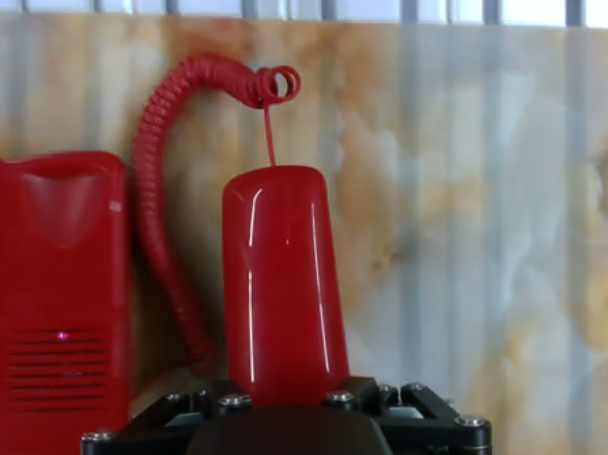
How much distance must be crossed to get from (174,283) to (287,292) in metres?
0.122

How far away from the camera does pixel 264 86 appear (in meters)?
0.271

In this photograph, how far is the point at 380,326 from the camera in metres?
0.302

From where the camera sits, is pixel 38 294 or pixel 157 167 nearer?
pixel 38 294

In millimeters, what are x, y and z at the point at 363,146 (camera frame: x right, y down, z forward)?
(30, -40, 304)

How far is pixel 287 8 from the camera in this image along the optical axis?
30.8 centimetres

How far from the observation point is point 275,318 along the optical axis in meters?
0.183

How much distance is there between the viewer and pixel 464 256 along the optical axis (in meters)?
0.301

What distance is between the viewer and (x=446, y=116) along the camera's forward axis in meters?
0.303

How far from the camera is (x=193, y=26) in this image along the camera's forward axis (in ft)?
1.016

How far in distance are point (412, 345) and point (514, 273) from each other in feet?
0.198

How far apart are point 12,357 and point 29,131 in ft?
0.382

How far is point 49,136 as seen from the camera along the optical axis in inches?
12.26

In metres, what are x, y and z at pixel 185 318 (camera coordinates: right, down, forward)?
(-0.057, 0.044, 0.292)

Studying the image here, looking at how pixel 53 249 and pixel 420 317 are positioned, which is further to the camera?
pixel 420 317

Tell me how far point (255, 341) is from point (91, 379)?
0.394 feet

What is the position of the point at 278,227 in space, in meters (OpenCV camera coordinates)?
(-0.008, 0.000, 0.192)

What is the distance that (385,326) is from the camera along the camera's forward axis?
0.990ft

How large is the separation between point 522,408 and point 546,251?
7.6 cm

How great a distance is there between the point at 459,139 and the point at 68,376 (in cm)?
21.2

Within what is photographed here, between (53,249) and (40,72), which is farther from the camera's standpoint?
(40,72)
